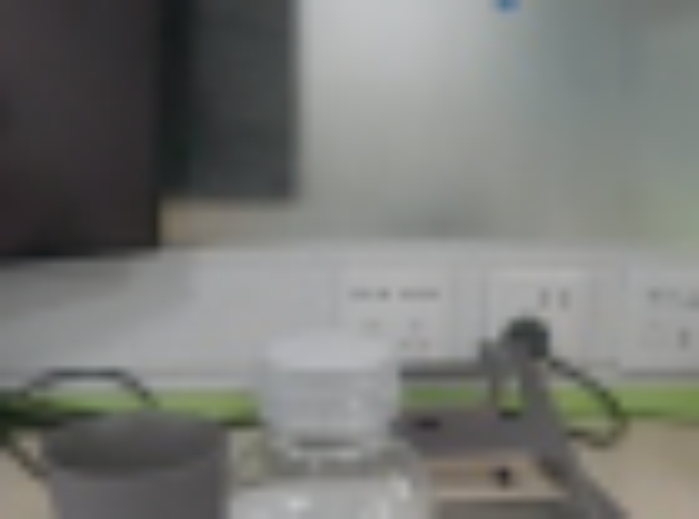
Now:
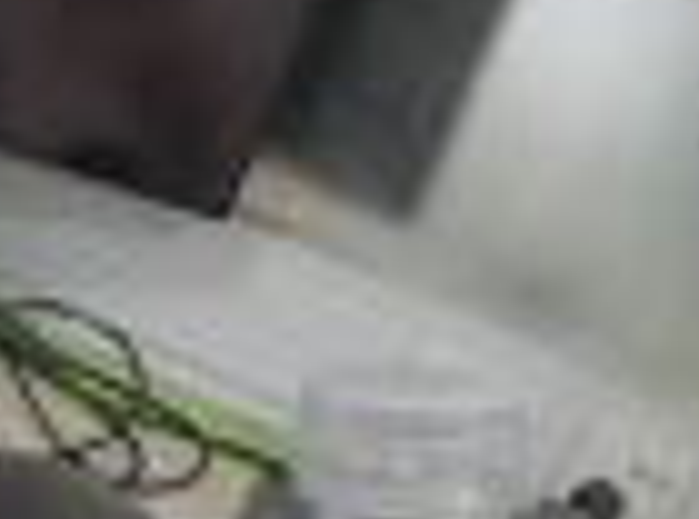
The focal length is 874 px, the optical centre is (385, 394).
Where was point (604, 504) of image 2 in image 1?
[531, 332]
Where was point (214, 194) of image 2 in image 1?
[141, 233]
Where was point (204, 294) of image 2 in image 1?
[169, 313]
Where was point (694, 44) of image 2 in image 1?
out of view
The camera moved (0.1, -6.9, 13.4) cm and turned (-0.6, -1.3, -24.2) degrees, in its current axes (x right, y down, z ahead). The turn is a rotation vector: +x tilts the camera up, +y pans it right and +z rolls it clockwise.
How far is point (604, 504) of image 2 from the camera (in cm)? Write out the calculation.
Match in image 1: (531, 332)
Lens distortion: small
Without the rotation = (531, 332) rotated by (0.6, 1.3, 24.2) degrees = (566, 393)
Shift in y = 393 - 504 = -111 px
Pixels from centre = 393 - 394 = -1 px
Depth = (focal length * move down - pixels from centre * move ahead) / shift = (874 * (-6.9) - (-1) * 13.4) / (-111) = (-6030.6 - (-13.4)) / (-111) = -6017.2 / (-111) = 54.2 cm
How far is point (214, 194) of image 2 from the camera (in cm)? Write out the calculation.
Match in image 1: (141, 233)
Lens distortion: too large to triangulate
Depth by eye: about 46.6 cm
